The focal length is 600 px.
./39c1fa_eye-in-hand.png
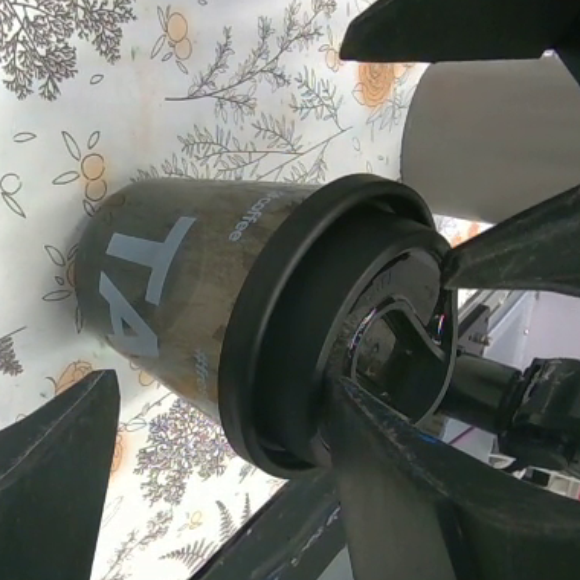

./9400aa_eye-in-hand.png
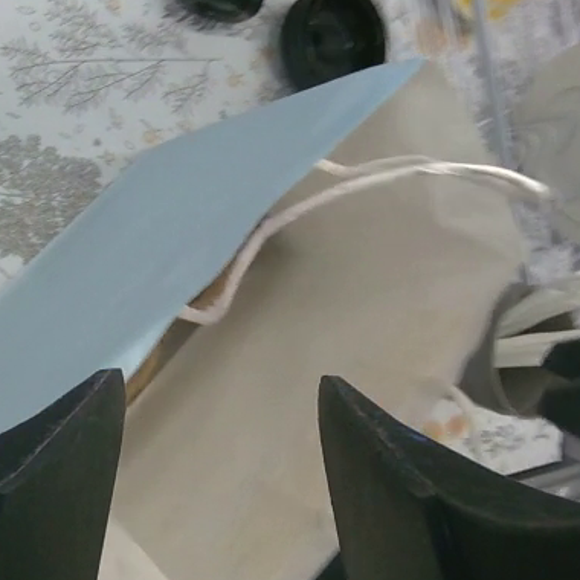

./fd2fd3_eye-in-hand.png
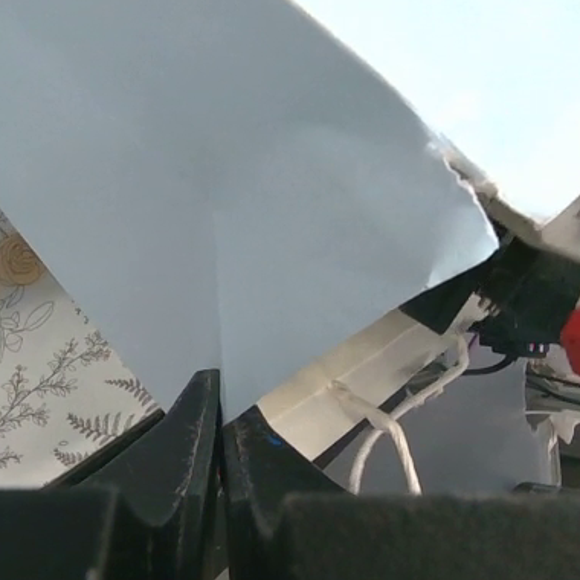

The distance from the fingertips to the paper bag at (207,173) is 5.3 centimetres.
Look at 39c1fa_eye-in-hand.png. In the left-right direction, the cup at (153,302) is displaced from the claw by 1.9 centimetres left.
